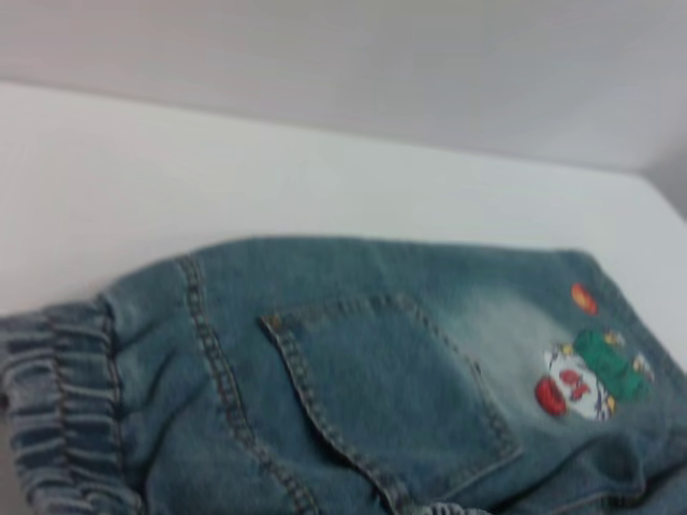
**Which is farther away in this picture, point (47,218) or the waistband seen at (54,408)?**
point (47,218)

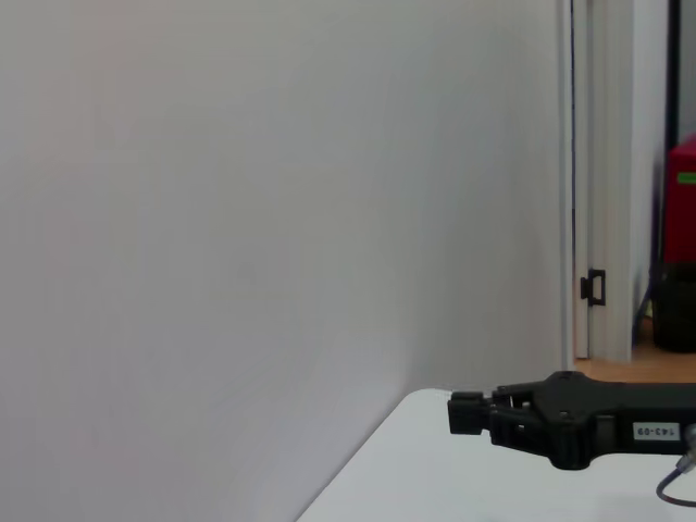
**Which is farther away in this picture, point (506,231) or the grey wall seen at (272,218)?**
point (506,231)

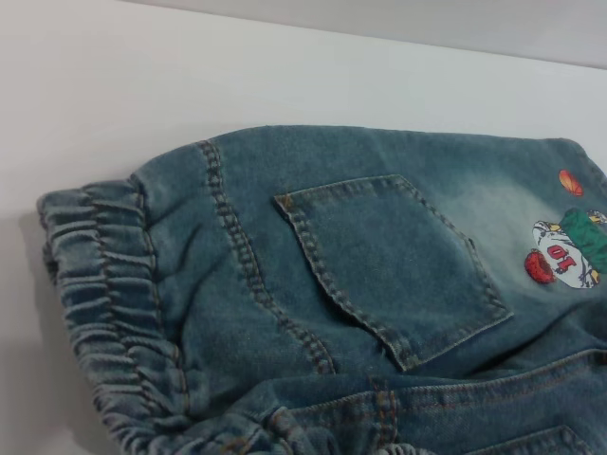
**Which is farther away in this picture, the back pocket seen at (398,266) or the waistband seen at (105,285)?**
the back pocket

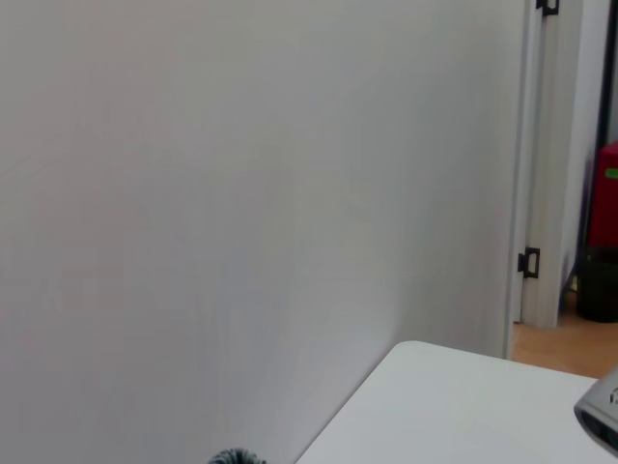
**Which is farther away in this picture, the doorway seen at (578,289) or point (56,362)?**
the doorway seen at (578,289)

